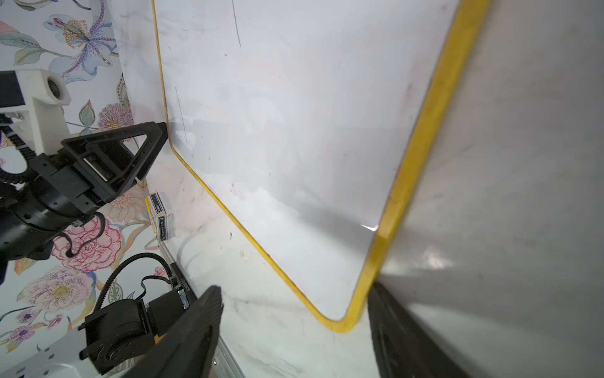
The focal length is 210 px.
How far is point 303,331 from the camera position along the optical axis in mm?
139

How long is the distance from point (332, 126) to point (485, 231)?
0.190ft

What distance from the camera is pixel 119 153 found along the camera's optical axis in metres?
0.232

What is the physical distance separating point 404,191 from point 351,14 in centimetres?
5.8

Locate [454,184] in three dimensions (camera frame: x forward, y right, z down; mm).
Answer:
(61, 46, 1)

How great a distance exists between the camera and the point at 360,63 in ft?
0.236

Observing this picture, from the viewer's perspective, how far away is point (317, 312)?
124 mm

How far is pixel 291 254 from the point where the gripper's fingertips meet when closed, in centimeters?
3.5

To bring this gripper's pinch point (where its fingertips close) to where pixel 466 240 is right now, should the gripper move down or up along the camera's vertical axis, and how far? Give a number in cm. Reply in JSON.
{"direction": "up", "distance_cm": 3.5}

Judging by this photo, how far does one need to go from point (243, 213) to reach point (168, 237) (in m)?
0.404

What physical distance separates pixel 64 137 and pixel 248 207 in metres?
0.233

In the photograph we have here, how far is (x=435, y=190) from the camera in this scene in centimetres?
6.5

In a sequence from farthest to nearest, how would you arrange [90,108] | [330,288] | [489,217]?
[90,108] > [330,288] > [489,217]

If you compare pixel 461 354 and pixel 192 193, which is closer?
pixel 461 354

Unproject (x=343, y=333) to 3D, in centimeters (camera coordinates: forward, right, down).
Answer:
(11.1, 2.5, 7.4)

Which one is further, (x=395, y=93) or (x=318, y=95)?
(x=318, y=95)

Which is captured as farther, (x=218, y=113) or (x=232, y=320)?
(x=232, y=320)

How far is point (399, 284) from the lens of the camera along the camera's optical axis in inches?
3.21

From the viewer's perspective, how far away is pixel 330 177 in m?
0.093

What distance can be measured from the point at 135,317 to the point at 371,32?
0.478 m

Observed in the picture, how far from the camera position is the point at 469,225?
2.41 inches

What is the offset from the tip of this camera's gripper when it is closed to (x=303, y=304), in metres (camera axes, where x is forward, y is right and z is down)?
(0.037, 0.005, 0.021)

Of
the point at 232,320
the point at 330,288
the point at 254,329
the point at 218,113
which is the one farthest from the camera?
the point at 232,320

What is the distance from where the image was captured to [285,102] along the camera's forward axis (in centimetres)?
10.2

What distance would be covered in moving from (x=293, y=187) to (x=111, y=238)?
2.338 feet

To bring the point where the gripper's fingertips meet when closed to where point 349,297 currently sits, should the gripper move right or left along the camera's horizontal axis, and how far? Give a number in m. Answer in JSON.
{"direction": "right", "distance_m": 0.026}

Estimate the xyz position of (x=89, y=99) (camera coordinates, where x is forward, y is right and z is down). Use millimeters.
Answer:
(524, -514, -193)
